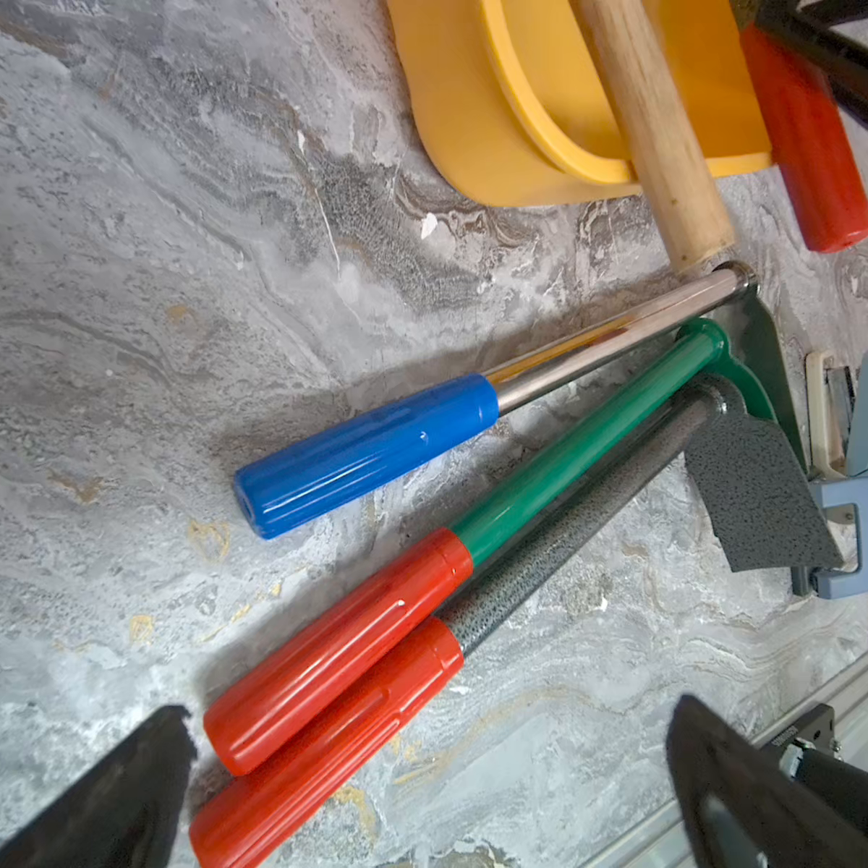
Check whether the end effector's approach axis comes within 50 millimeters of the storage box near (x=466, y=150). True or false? false
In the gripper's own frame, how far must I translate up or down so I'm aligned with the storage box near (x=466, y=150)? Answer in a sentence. The up/down offset of the storage box near (x=466, y=150) from the tool axis, in the tool frame, is 9.8 centimeters up.
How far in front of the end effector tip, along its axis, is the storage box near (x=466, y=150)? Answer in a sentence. The gripper's remaining advance to be level with the storage box near (x=466, y=150) is 15.6 centimeters.
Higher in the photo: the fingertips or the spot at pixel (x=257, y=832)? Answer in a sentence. The fingertips are higher in the photo.
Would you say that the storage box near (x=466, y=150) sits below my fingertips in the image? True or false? False.
